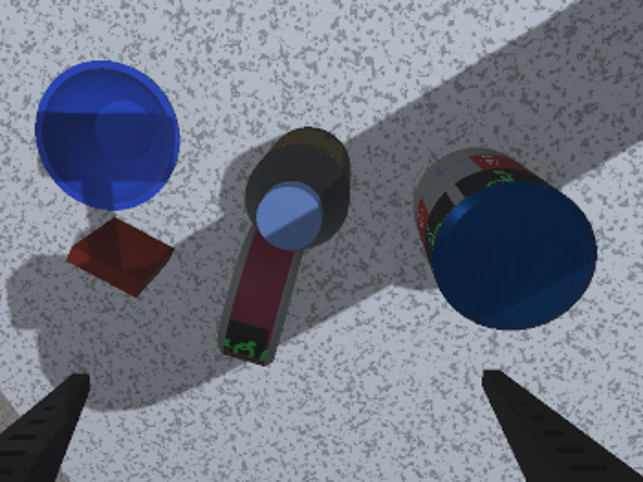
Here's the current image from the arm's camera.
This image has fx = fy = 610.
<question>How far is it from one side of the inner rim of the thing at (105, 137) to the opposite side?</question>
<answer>Approx. 8 cm</answer>
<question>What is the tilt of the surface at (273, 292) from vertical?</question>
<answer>Approx. 65 degrees</answer>
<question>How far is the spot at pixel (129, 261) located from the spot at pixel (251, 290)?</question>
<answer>Approx. 9 cm</answer>
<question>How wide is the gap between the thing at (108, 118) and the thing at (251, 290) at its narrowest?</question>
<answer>Approx. 6 cm</answer>
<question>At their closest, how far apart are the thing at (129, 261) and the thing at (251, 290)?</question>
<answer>Approx. 5 cm</answer>
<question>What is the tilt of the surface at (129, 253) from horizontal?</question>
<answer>Approx. 90 degrees</answer>
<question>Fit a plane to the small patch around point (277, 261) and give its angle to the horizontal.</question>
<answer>Approx. 51 degrees</answer>
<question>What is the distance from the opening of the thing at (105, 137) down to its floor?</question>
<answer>Approx. 3 cm</answer>
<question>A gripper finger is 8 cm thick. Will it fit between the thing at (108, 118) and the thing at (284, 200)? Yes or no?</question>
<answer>No</answer>
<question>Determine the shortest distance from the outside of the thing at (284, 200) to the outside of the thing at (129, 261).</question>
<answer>Approx. 8 cm</answer>
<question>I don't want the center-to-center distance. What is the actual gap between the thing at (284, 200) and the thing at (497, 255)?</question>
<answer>Approx. 4 cm</answer>
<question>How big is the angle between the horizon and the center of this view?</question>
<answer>Approx. 72 degrees</answer>
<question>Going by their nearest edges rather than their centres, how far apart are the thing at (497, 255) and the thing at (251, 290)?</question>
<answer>Approx. 7 cm</answer>
